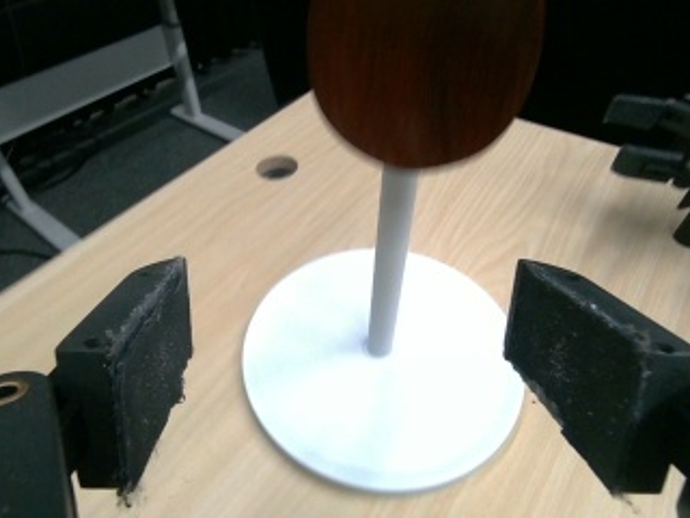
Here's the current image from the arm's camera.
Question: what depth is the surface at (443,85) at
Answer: around 181 mm

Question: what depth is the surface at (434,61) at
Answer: around 176 mm

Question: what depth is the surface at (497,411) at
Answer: around 325 mm

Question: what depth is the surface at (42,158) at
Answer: around 1787 mm

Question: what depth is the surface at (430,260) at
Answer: around 423 mm

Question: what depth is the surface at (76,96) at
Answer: around 1589 mm

